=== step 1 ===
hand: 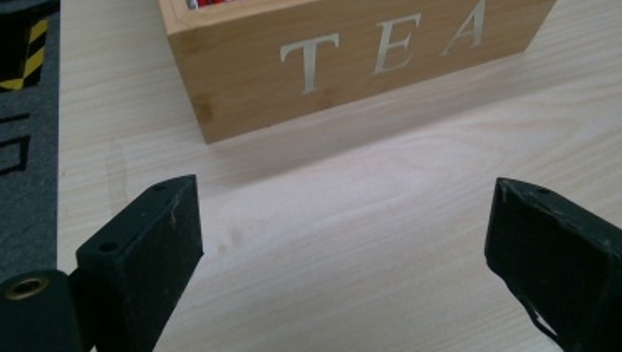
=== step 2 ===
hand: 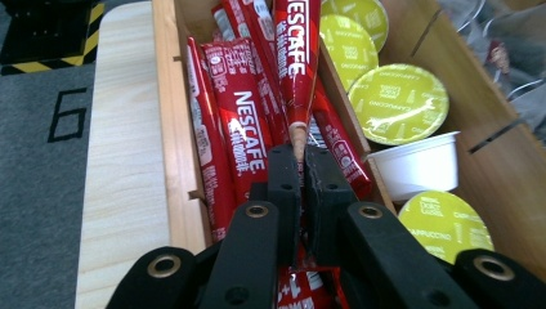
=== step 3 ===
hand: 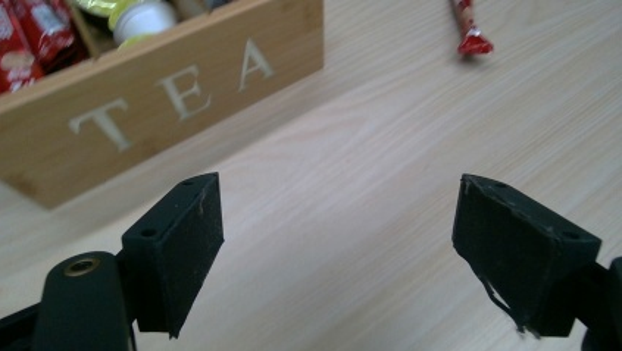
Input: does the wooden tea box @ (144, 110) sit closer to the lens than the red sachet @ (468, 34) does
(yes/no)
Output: yes
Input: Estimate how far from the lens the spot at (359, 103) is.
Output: Close to 25.0 centimeters.
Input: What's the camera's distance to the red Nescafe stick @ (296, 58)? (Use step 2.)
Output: Roughly 11.1 centimeters.
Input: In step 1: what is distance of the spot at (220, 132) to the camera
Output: 20.5 centimeters from the camera.
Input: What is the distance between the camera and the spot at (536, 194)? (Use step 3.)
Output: Roughly 20.1 centimeters.
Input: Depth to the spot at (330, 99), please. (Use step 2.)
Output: The spot at (330, 99) sits about 13.3 centimeters away.
